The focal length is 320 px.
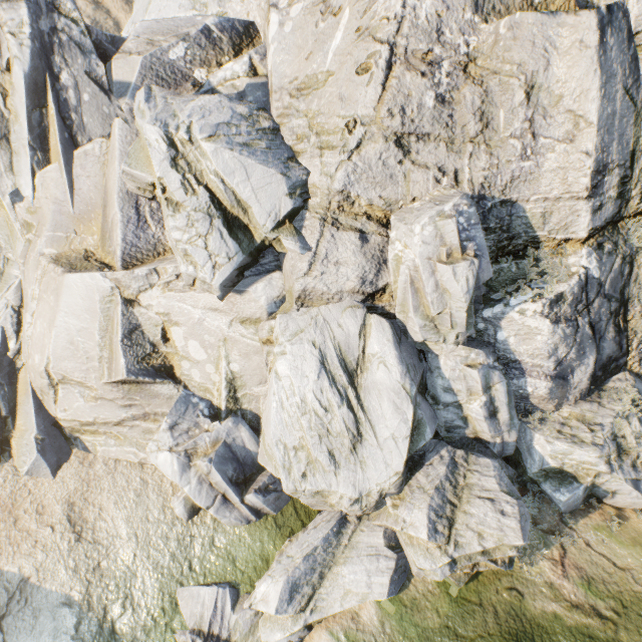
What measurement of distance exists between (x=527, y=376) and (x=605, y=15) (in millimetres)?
9248

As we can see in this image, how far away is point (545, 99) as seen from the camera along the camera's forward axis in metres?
8.29

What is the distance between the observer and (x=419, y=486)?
29.7 ft

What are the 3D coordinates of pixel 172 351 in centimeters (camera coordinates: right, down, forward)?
(-533, 109, 1148)

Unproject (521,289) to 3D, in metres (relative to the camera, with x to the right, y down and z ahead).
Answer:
(5.83, -0.92, 9.36)

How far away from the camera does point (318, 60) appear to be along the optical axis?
9.41 metres

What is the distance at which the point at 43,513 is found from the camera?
11.9 m

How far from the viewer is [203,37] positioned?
10.5 m

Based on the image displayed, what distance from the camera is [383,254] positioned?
9750mm

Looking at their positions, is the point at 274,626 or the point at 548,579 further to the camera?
the point at 274,626

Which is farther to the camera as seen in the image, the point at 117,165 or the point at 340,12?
the point at 117,165

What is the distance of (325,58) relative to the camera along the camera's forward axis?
367 inches

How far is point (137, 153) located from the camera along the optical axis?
10.1m

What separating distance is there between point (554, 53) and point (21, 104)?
16.2 metres

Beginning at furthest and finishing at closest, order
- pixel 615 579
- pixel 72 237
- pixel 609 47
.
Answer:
pixel 72 237 > pixel 615 579 > pixel 609 47

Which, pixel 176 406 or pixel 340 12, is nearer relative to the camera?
pixel 340 12

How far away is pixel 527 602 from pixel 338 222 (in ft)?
38.8

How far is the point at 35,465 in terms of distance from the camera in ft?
40.5

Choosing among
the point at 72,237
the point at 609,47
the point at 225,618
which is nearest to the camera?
the point at 609,47

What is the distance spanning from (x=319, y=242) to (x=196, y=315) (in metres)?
5.00

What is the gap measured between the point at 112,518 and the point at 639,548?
16.7 meters

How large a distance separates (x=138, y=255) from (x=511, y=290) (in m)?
12.2

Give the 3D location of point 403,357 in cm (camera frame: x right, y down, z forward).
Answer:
(247, 109, 959)
